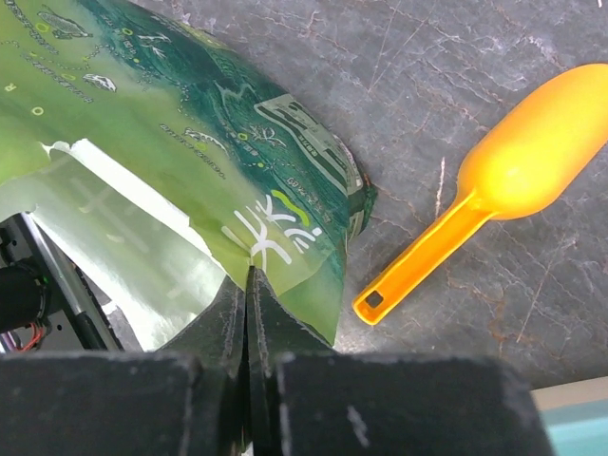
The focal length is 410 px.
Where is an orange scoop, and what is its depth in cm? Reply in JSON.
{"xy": [521, 166], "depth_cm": 25.3}
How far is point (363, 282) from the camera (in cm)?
32.6
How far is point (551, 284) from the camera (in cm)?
28.6
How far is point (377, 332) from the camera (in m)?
0.326
